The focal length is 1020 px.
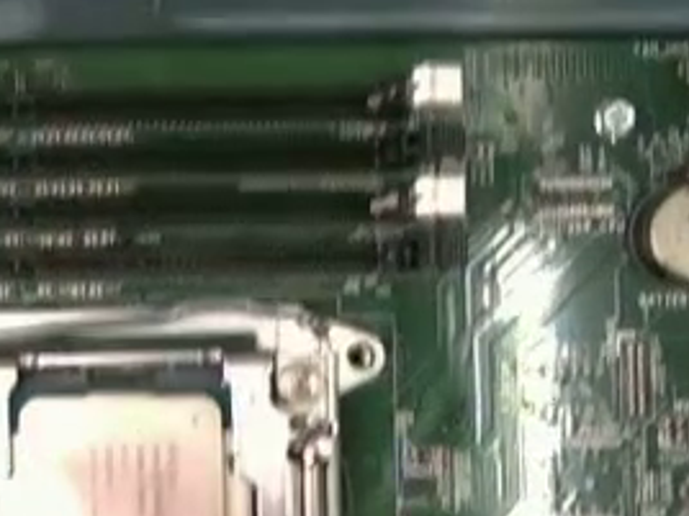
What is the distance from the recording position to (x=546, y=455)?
0.209 meters

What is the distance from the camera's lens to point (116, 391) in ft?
0.616

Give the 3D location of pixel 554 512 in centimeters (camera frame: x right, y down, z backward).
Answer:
(4.1, 5.0, -20.9)

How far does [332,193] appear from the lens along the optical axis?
20.4 centimetres

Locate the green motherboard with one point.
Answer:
[602, 445]

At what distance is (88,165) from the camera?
19.7 centimetres

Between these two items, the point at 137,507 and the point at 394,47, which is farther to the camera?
the point at 394,47

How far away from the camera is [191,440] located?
0.620 ft

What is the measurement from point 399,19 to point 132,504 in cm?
10.6

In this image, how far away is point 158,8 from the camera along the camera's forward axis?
189mm

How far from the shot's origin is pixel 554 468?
210mm

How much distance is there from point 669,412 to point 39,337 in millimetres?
125

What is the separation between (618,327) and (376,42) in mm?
74

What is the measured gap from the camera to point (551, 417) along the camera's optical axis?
0.210 meters

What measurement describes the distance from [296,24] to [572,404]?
92 mm

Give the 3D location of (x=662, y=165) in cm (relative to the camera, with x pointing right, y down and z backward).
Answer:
(6.2, -1.8, -21.9)

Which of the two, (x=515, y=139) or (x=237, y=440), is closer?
(x=237, y=440)
